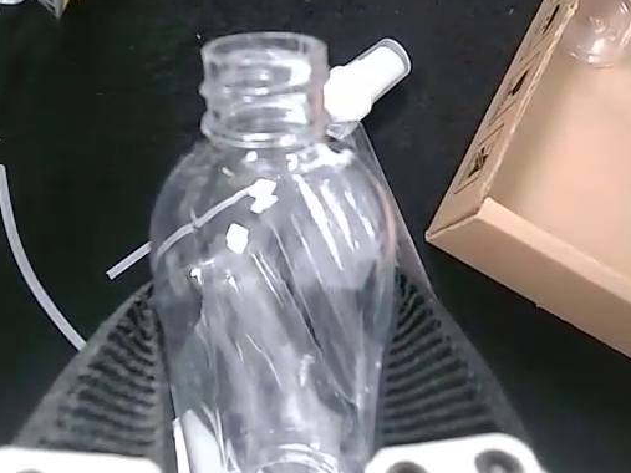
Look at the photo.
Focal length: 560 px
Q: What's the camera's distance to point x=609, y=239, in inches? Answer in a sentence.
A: Point x=609, y=239 sits 8.6 inches from the camera.
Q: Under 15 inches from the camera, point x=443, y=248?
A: yep
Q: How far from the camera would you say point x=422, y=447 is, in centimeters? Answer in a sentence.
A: In camera coordinates, point x=422, y=447 has a depth of 8.4 centimeters.
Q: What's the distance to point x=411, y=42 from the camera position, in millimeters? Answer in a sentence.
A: The z-distance from the camera to point x=411, y=42 is 223 millimeters.
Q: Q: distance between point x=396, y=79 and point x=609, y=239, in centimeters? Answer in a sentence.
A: The direct distance between point x=396, y=79 and point x=609, y=239 works out to 10.2 centimeters.
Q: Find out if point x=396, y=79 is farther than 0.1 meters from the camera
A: yep
